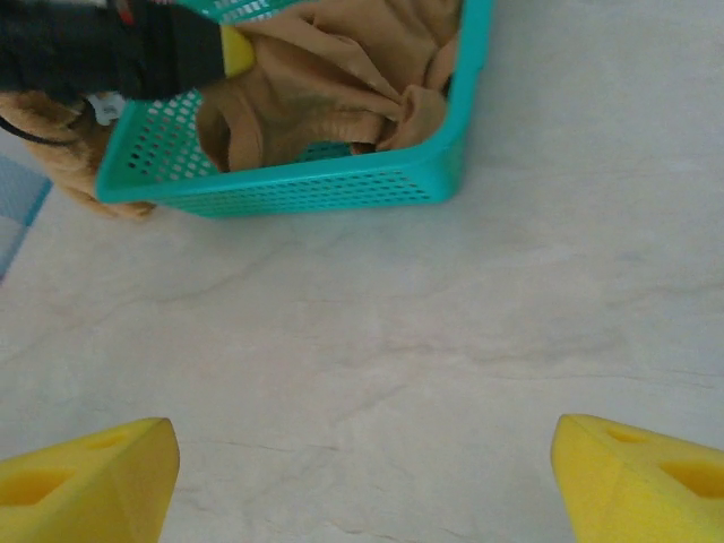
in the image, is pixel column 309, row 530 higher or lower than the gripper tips lower
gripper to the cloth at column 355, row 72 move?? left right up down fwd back 4 millimetres left; 60 millimetres up; 304 millimetres forward
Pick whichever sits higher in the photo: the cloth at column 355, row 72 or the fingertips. the cloth at column 355, row 72
